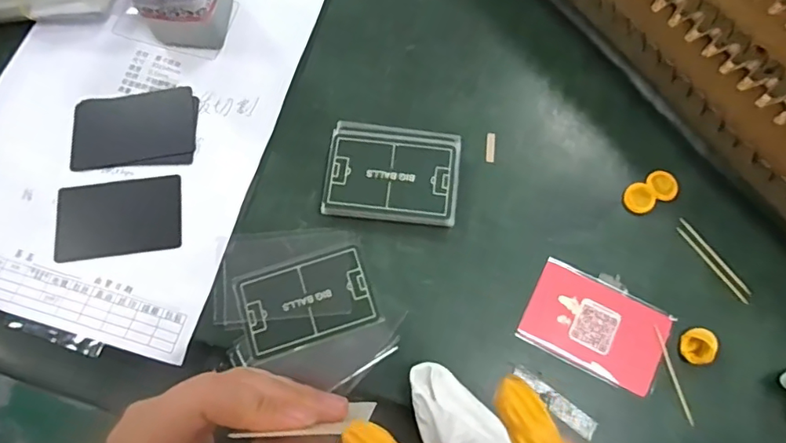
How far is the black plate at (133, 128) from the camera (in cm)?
37.5
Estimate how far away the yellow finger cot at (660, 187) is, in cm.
35.6
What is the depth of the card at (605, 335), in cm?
32.9
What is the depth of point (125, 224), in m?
0.35
